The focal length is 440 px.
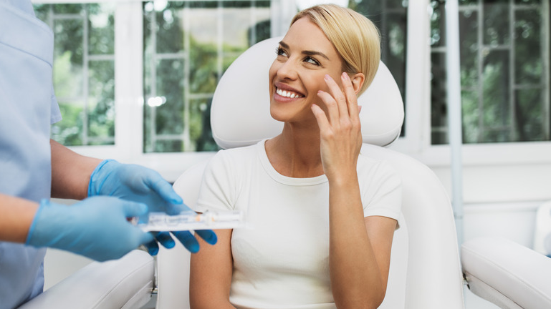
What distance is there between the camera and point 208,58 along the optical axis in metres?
2.14

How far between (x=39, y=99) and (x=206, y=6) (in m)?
1.43

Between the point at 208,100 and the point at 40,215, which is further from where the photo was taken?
the point at 208,100

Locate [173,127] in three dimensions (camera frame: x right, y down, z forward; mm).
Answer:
(-506, -133, 2179)

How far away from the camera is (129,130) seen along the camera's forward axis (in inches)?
78.8

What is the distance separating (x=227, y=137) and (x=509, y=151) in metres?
1.44

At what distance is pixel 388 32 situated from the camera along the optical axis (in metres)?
2.27

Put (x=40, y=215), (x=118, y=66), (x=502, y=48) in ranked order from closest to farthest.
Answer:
(x=40, y=215) < (x=118, y=66) < (x=502, y=48)

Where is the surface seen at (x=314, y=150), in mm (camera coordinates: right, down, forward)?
(96, -10, 1089)

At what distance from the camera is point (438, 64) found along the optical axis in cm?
221

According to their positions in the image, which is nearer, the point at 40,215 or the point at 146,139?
the point at 40,215

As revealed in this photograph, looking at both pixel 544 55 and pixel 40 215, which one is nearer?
pixel 40 215

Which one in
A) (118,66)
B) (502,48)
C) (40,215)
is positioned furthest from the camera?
(502,48)

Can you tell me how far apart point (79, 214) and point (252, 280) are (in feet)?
1.72

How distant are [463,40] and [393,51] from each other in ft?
1.55

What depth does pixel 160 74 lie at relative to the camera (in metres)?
2.12

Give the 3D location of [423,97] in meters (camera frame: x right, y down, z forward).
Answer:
(0.69, -0.26, 2.05)

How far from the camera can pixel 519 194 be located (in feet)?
6.47

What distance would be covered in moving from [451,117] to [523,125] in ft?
3.94

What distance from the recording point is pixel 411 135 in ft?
6.63

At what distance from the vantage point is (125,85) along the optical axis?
199cm

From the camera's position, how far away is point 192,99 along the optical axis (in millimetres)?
2173

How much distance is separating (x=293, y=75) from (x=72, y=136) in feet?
5.04
